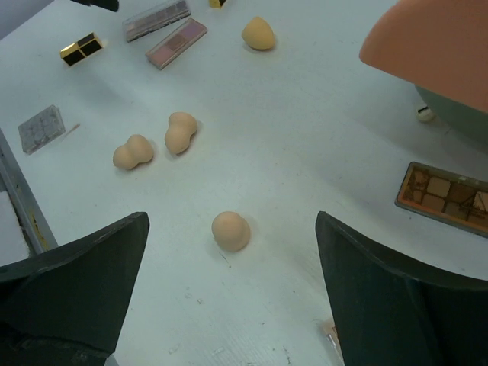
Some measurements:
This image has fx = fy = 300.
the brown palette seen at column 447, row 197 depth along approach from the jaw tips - 9.9 cm.
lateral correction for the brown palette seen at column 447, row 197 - 21.0 cm to the right.
